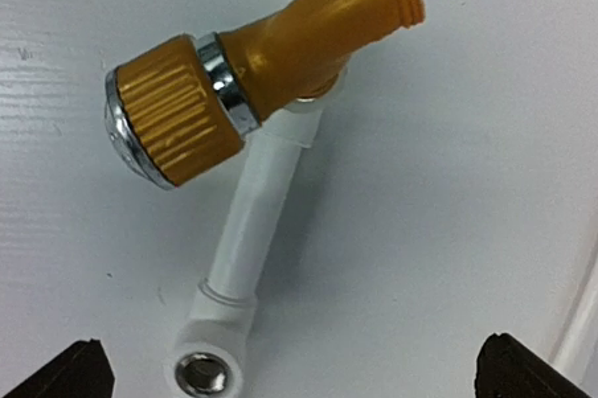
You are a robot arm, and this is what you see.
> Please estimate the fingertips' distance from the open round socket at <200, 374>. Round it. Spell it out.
Thirteen centimetres.
